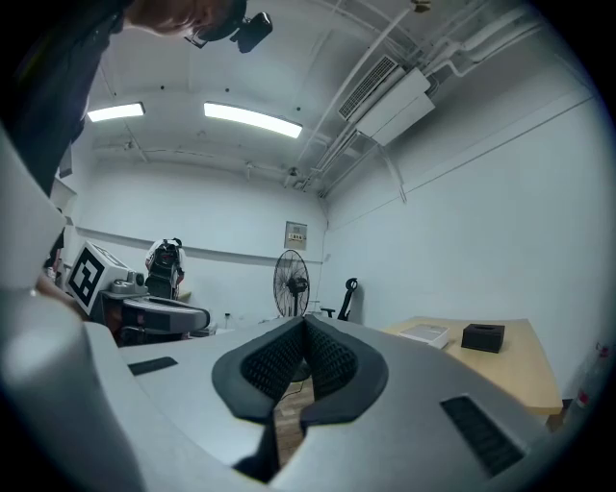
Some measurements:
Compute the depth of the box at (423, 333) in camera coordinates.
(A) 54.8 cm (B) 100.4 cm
A
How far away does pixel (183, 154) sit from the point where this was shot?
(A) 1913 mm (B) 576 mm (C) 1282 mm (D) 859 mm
A
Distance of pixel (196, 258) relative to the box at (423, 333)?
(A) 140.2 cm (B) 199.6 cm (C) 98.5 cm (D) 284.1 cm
D
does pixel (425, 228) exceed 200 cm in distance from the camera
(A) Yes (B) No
B
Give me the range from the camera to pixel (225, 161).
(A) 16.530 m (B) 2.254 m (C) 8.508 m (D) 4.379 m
B
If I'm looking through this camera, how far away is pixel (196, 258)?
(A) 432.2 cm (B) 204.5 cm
B
